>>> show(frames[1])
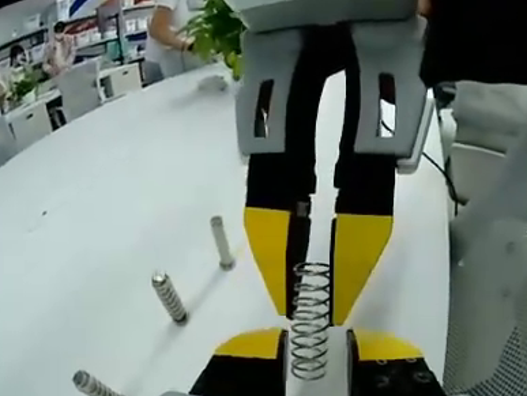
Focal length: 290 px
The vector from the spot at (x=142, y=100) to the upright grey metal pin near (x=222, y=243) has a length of 93.5 cm.
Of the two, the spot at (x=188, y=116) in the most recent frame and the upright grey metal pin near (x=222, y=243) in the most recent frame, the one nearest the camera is the upright grey metal pin near (x=222, y=243) in the most recent frame.
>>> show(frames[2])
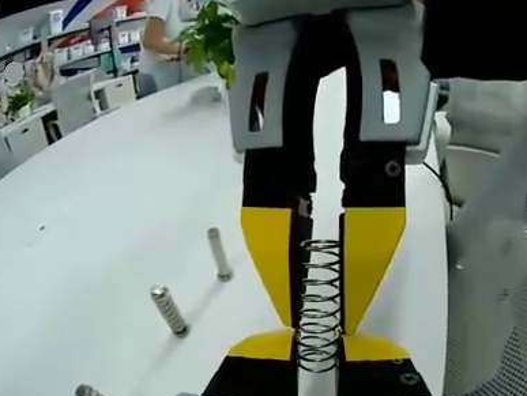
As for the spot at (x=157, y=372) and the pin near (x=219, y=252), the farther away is the pin near (x=219, y=252).
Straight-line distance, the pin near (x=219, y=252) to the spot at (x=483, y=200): 28.0 cm.
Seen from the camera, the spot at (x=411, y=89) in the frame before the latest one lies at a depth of 9.2 cm.
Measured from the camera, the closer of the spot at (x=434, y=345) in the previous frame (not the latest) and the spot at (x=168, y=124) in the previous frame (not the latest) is the spot at (x=434, y=345) in the previous frame (not the latest).
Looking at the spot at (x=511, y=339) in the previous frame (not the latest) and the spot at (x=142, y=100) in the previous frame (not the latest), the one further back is the spot at (x=142, y=100) in the previous frame (not the latest).
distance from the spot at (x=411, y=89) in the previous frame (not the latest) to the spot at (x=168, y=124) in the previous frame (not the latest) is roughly 67.1 cm
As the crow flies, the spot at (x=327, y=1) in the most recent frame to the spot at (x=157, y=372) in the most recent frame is 27.0 cm.
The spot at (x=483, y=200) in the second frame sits 24.3 cm from the camera.
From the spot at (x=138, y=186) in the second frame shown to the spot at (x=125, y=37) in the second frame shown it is 552.3 cm.
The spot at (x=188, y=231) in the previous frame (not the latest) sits 33.4 cm from the camera.
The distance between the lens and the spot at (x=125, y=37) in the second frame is 440.0 cm.
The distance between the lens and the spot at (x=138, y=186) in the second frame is 47.0 cm.
